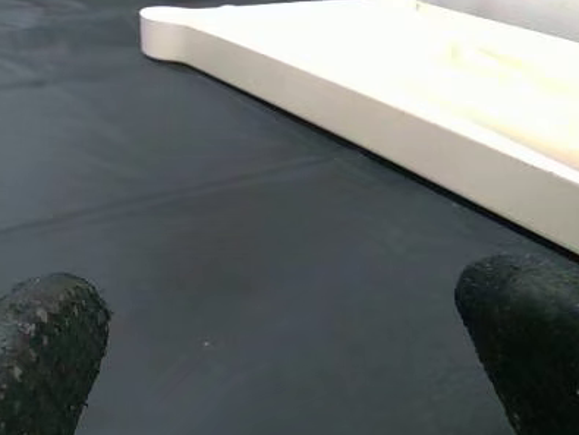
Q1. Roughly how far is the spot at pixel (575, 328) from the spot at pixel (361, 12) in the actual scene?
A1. roughly 60.4 centimeters

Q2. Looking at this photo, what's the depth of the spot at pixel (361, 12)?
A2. roughly 63.5 centimeters

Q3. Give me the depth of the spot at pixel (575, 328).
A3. roughly 7.7 centimeters

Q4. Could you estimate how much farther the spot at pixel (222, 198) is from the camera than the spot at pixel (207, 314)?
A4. roughly 8.2 centimeters

